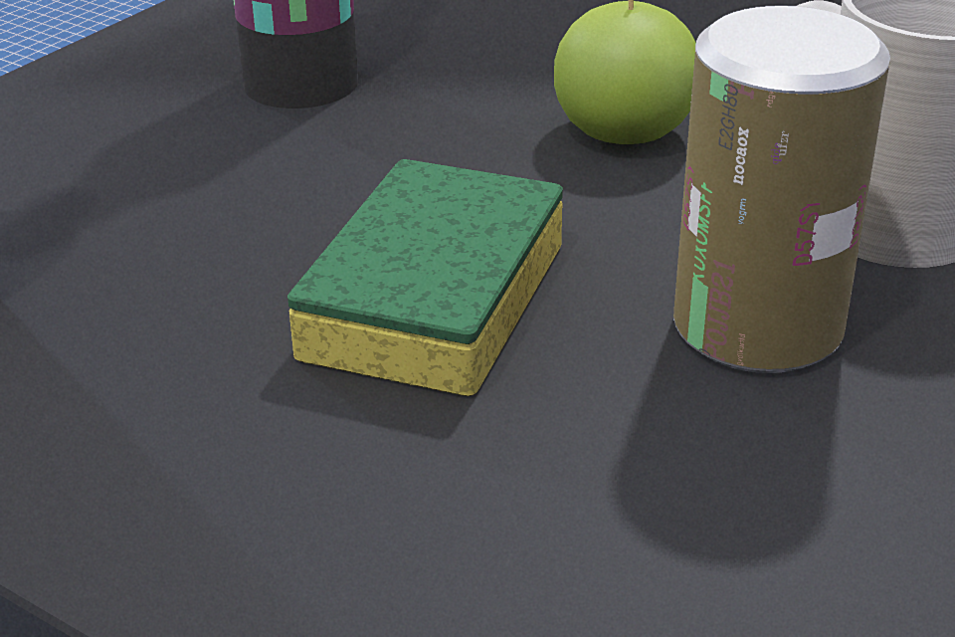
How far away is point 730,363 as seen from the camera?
1.748 ft

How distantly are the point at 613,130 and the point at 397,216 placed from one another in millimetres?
138

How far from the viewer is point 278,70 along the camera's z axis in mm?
712

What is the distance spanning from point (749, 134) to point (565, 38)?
0.682 feet

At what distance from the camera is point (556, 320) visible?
22.26 inches

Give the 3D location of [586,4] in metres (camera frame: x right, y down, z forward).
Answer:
(0.064, -0.183, 0.831)

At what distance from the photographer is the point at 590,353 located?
0.547 metres

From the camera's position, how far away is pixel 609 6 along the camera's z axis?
2.186 feet

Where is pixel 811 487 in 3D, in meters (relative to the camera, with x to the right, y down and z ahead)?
(0.113, 0.057, 0.483)

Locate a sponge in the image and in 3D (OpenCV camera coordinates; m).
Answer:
(428, 277), at (-0.019, -0.016, 0.537)

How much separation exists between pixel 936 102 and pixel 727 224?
0.375 feet

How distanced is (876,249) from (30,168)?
0.389 metres

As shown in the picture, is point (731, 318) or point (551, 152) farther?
point (551, 152)

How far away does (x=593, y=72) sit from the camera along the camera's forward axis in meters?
0.649

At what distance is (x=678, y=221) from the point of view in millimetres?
628

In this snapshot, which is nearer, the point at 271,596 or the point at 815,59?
the point at 271,596

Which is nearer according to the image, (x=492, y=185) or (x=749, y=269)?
(x=749, y=269)

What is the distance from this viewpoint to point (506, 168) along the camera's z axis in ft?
2.195
